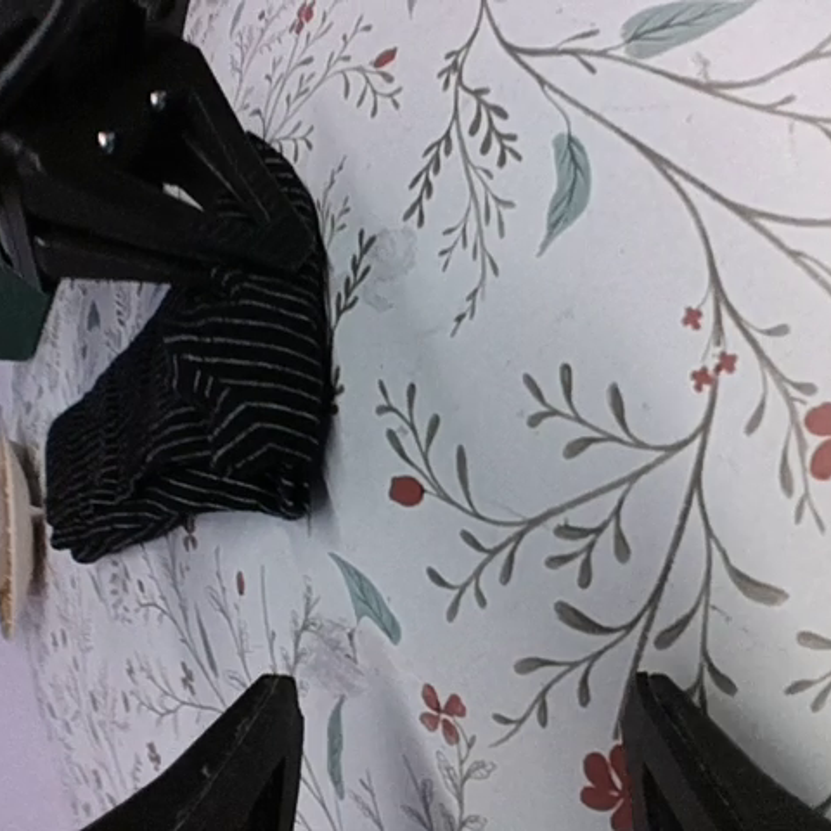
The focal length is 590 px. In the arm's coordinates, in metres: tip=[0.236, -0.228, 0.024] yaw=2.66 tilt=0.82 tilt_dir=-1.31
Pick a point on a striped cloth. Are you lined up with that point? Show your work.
Striped cloth: at (167, 440)
Spot straight below the gripper: (532, 670)
Error right in the picture ≈ -0.117 m
Error up in the picture ≈ 0.051 m
Picture right, in the arm's axes = (cos(yaw), sin(yaw)) = (cos(2.66), sin(2.66)) = (-0.886, 0.463)
Picture up, in the arm's axes = (-sin(yaw), cos(yaw)) = (-0.463, -0.886)
Move = error right × picture right + error up × picture up = -0.117 × (-0.886, 0.463) + 0.051 × (-0.463, -0.886) = (0.080, -0.099) m
Goal = tip + move = (0.236, -0.228) + (0.080, -0.099) = (0.316, -0.327) m
Length of the move = √(0.080² + (-0.099)²) = 0.127 m
Lined up (within 0.02 m)? 0.127 ≥ 0.02, so no
